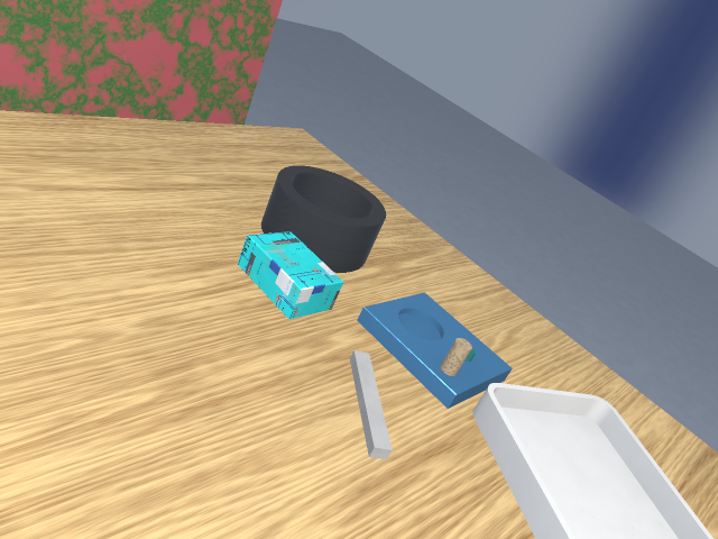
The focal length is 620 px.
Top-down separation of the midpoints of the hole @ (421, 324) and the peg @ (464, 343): 5 cm
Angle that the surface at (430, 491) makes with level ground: 0 deg
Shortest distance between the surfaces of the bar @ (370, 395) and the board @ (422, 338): 3 cm
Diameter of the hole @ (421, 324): 4 cm
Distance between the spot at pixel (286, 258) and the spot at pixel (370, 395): 13 cm
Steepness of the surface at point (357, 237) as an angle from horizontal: 90 deg
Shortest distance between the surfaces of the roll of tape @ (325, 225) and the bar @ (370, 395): 11 cm
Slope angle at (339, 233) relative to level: 90 deg
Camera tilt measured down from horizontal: 28 deg
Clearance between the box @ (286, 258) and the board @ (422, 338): 2 cm
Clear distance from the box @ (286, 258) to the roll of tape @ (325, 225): 1 cm
